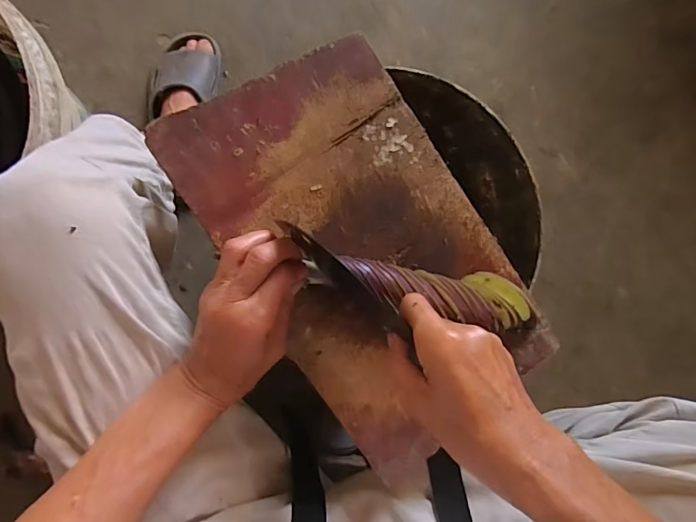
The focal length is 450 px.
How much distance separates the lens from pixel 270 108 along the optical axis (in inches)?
15.11

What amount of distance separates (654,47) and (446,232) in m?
0.749

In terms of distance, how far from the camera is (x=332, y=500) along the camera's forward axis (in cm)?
44.3

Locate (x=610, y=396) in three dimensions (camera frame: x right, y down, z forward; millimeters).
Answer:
(488, 252, 850)

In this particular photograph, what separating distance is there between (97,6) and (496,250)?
705 mm

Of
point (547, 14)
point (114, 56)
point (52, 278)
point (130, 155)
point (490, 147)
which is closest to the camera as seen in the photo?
point (52, 278)

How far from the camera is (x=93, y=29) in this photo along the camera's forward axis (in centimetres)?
68.8

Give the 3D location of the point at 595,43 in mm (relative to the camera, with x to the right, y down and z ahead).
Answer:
(453, -401, 839)

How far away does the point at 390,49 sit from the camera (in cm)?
78.9

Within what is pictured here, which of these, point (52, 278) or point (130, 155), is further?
point (130, 155)

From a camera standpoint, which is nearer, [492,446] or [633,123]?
[492,446]

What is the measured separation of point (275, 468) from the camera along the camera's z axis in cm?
44.9

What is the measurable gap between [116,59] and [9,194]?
1.633 ft

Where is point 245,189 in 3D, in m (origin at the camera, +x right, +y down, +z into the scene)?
(-0.087, -0.061, 0.381)

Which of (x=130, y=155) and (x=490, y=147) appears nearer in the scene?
(x=130, y=155)

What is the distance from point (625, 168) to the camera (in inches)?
34.63

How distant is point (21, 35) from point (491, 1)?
2.417ft

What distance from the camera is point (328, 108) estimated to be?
15.55 inches

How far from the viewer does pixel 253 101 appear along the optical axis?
1.248 feet

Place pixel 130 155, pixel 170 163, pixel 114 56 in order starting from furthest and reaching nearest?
1. pixel 114 56
2. pixel 130 155
3. pixel 170 163

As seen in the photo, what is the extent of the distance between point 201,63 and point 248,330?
0.521 meters

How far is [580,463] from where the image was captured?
26.5 cm

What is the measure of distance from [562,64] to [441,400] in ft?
2.602
